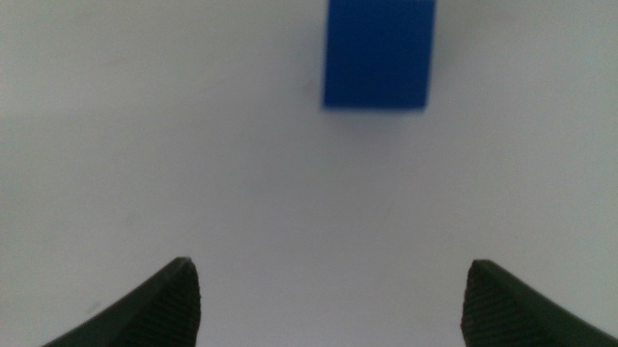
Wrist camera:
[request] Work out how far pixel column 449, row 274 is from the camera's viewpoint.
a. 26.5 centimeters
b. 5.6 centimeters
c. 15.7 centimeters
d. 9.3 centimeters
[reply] a. 26.5 centimeters
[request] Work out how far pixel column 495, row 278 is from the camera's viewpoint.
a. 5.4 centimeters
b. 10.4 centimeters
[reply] b. 10.4 centimeters
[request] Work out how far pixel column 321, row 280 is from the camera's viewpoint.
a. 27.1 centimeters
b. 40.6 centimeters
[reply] a. 27.1 centimeters
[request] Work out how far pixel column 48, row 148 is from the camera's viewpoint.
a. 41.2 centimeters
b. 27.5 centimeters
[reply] b. 27.5 centimeters
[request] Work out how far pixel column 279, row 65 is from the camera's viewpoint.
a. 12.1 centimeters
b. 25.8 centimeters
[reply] b. 25.8 centimeters
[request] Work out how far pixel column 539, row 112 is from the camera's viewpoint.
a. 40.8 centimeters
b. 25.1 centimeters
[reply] b. 25.1 centimeters
